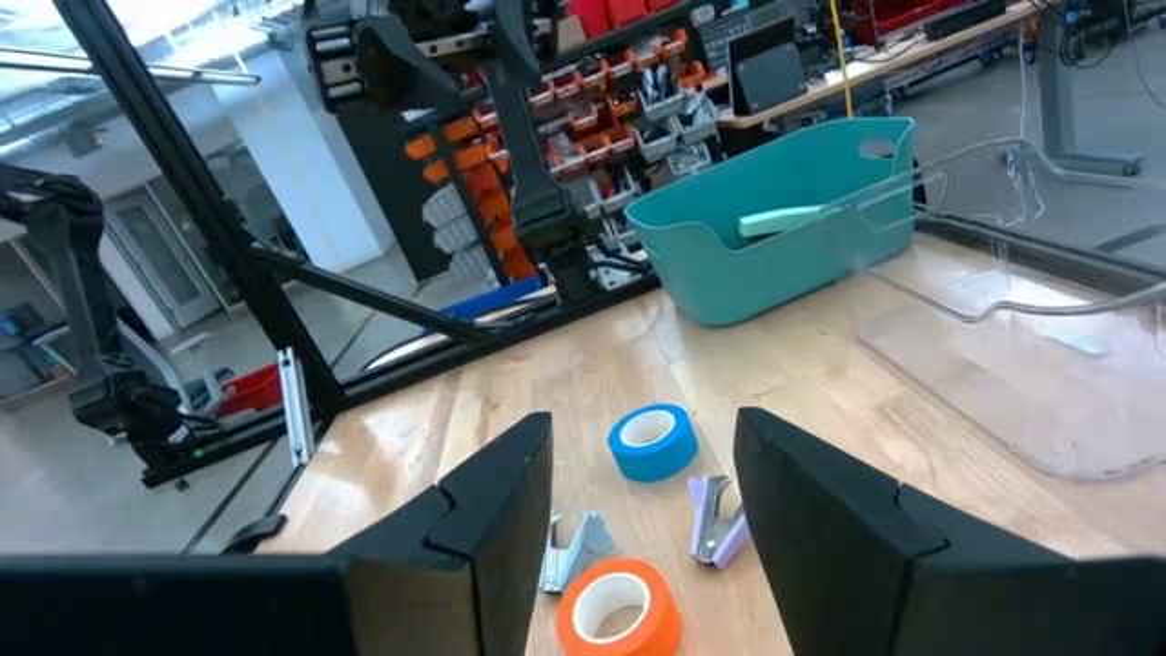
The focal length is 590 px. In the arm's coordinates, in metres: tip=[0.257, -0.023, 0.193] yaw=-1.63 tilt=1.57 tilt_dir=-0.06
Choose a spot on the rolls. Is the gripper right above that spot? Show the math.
Rolls: at (651, 440)
Going straight down, the gripper lands: below the image
Gap right in the image ≈ -0.030 m
Gap up in the image ≈ 0.302 m
Image right, in the arm's axes = (cos(yaw), sin(yaw)) = (cos(-1.63), sin(-1.63)) = (-0.059, -0.998)
Image up, in the arm's axes = (-sin(yaw), cos(yaw)) = (0.998, -0.059)
Move = gap right × image right + gap up × image up = -0.030 × (-0.059, -0.998) + 0.302 × (0.998, -0.059) = (0.303, 0.012) m
Goal = tip + move = (0.257, -0.023) + (0.303, 0.012) = (0.560, -0.011) m
Length of the move = √(0.303² + 0.012²) = 0.303 m
Lined up (within 0.02 m)? 0.303 ≥ 0.02, so no
